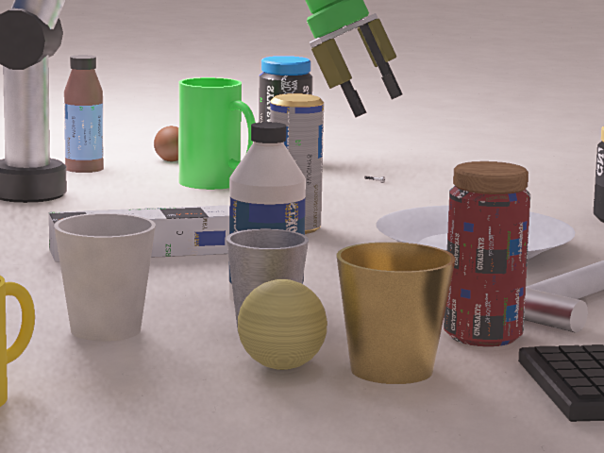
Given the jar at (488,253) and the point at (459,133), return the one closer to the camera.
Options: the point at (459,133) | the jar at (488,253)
the jar at (488,253)
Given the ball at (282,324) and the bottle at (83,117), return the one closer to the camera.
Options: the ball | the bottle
the ball
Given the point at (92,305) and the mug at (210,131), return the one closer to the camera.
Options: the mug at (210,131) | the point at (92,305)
the point at (92,305)
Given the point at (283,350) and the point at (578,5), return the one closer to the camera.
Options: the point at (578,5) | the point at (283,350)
the point at (283,350)
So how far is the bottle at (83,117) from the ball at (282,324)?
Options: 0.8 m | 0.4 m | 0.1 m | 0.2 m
0.8 m
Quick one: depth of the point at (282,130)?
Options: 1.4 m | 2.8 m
1.4 m
